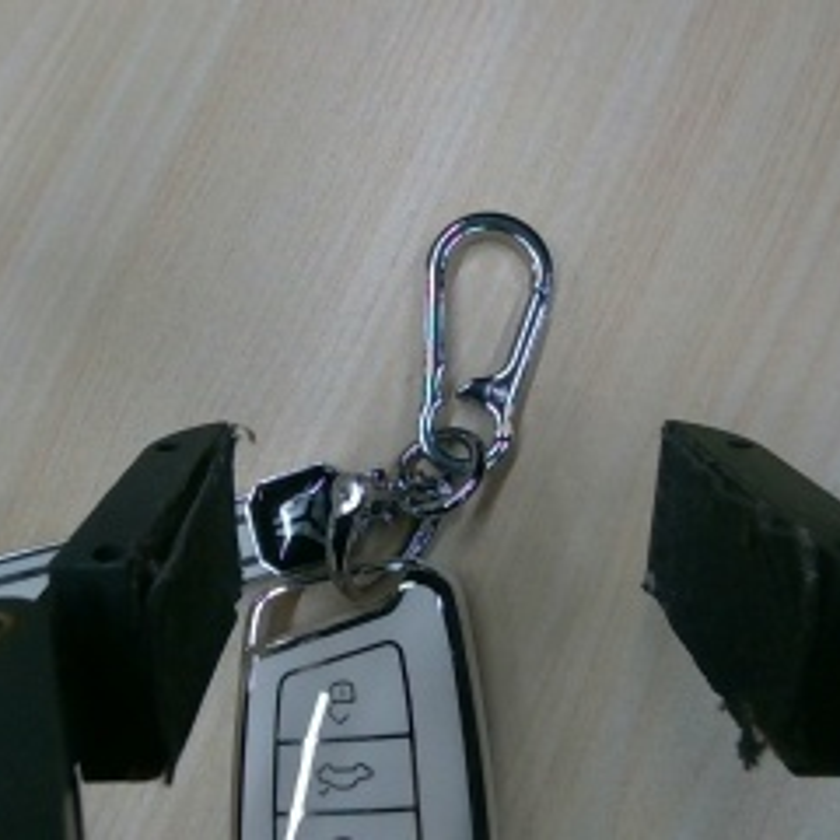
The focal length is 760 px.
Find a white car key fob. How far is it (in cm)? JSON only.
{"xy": [358, 715], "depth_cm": 11.1}
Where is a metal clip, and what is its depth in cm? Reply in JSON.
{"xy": [488, 393], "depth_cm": 12.8}
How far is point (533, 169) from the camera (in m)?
0.136
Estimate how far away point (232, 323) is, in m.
0.139
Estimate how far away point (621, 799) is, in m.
0.119
